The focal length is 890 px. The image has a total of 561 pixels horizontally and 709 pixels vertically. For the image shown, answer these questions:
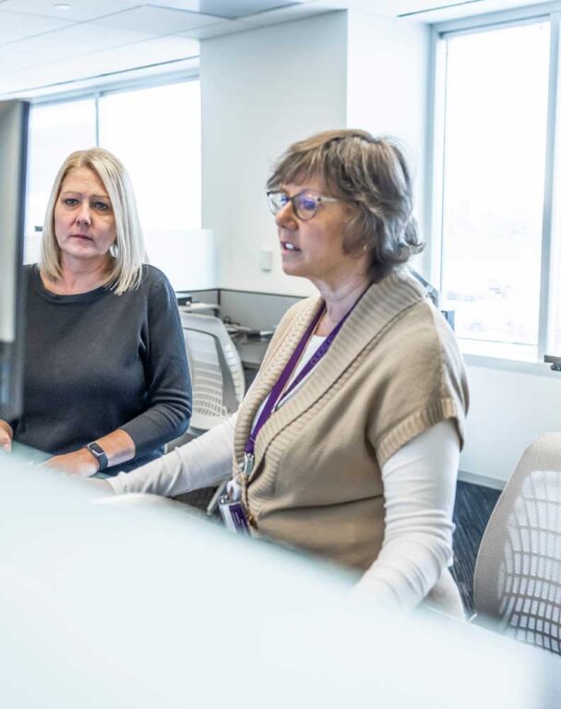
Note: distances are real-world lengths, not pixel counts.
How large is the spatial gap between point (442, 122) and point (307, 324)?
3394 millimetres

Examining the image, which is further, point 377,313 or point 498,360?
point 498,360

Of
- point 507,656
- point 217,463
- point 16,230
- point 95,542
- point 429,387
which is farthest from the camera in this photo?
point 217,463

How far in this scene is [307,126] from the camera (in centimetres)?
427

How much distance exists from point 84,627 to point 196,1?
3874 mm

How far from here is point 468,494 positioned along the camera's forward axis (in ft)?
13.4

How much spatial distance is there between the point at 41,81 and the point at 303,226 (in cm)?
573

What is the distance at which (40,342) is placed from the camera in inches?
64.2

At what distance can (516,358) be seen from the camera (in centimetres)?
413

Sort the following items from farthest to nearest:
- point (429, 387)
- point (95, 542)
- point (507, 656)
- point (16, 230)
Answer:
point (429, 387), point (16, 230), point (95, 542), point (507, 656)

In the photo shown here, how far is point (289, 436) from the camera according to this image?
116 cm

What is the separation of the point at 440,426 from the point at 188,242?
3721mm

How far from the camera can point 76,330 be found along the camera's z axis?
1.64 metres

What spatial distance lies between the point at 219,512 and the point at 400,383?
296mm

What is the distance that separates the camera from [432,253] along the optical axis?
453 centimetres

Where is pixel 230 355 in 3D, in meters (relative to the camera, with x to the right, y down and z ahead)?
(-0.20, 0.01, 3.56)

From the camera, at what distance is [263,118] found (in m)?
4.50

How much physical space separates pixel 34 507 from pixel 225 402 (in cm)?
310

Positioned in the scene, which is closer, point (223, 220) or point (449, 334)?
point (449, 334)

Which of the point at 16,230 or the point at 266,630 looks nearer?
the point at 266,630

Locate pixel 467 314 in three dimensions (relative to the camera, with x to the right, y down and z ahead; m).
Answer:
(0.94, -0.20, 4.46)

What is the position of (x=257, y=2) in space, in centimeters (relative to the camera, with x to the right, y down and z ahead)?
(-10, -156, 394)

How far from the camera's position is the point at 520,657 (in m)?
0.39
